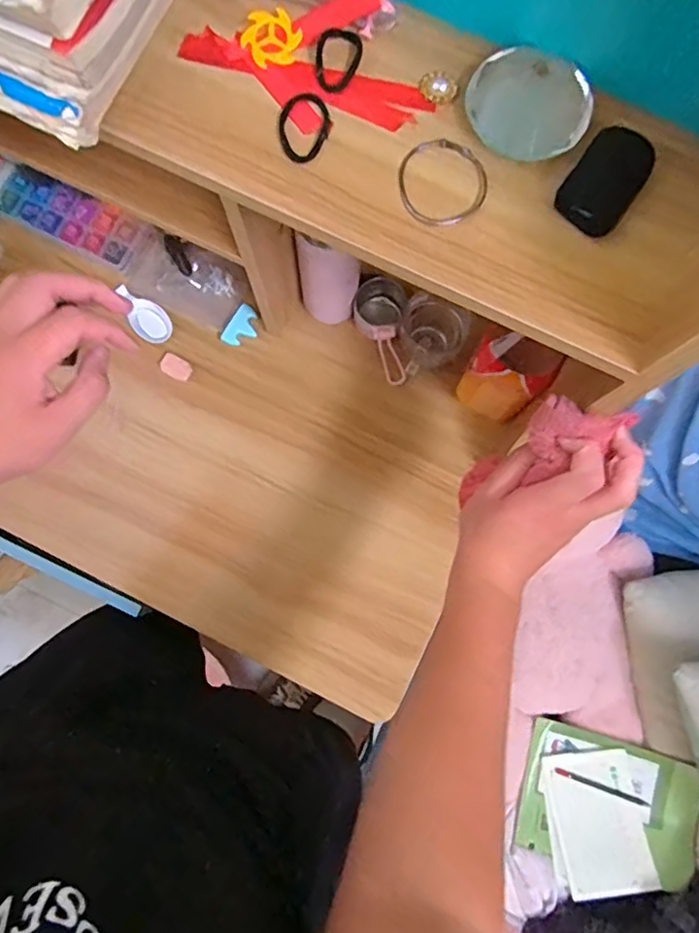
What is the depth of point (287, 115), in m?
0.38
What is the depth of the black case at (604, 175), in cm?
36.1
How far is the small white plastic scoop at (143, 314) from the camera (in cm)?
74.9
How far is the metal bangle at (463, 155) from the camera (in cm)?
37.4
